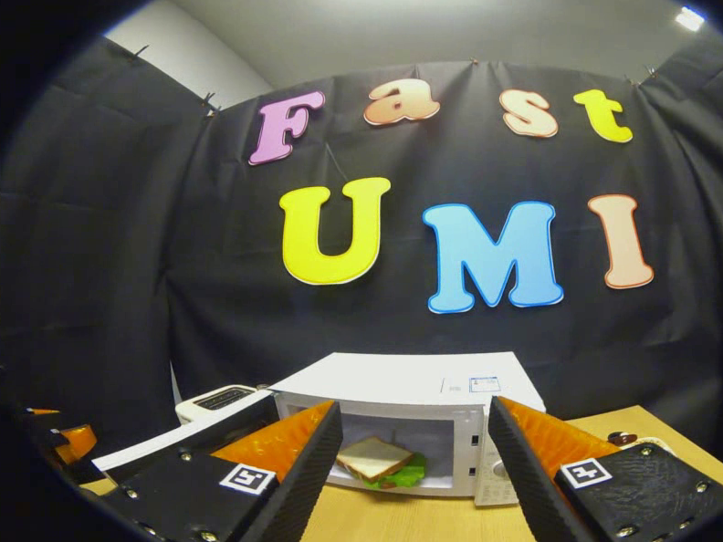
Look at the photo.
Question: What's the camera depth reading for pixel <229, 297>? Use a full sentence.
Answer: The z-distance from the camera to pixel <229, 297> is 83.1 cm.

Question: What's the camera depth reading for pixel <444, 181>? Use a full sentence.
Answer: The z-distance from the camera to pixel <444, 181> is 72.6 cm.

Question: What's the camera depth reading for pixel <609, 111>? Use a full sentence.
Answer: The z-distance from the camera to pixel <609, 111> is 59.0 cm.

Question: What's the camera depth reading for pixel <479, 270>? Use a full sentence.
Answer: The z-distance from the camera to pixel <479, 270> is 66.4 cm.

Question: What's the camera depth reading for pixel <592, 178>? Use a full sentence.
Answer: The z-distance from the camera to pixel <592, 178> is 60.2 cm.

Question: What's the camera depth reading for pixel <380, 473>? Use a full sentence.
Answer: The z-distance from the camera to pixel <380, 473> is 36.1 cm.

